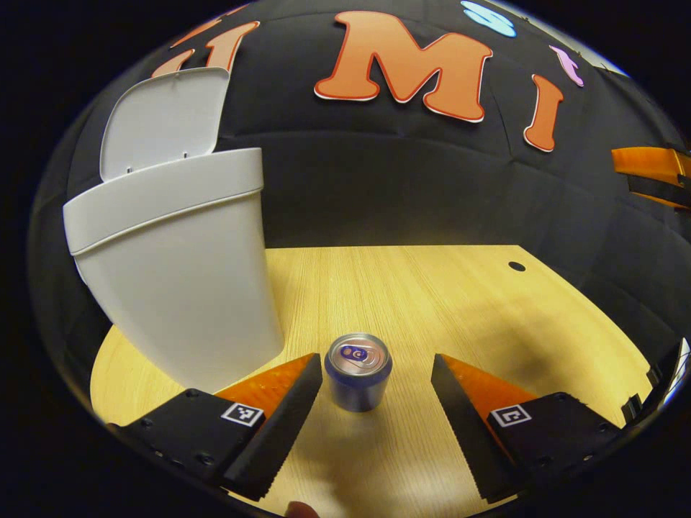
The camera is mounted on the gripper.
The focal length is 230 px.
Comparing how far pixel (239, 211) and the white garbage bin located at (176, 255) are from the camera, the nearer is the white garbage bin located at (176, 255).
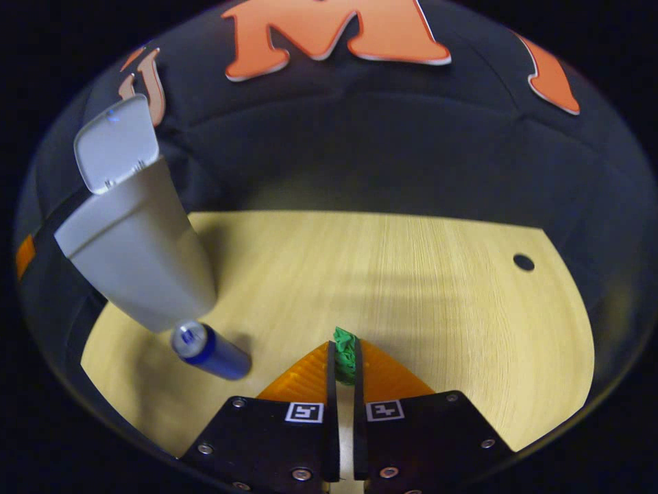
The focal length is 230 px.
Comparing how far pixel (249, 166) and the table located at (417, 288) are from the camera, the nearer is the table located at (417, 288).
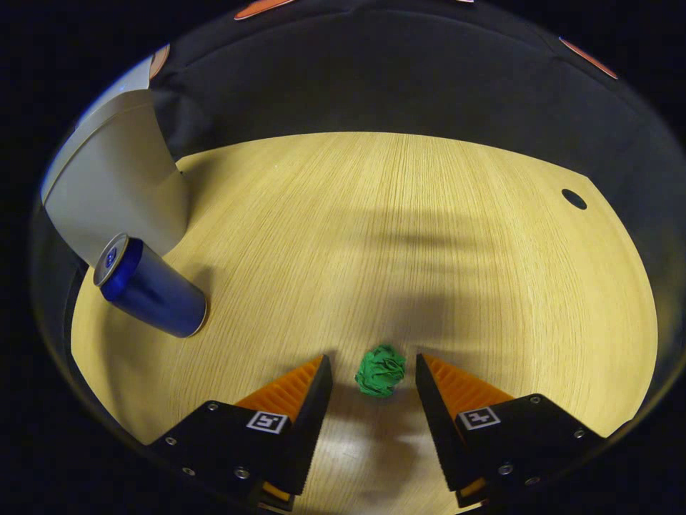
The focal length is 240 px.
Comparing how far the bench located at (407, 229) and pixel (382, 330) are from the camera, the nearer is pixel (382, 330).
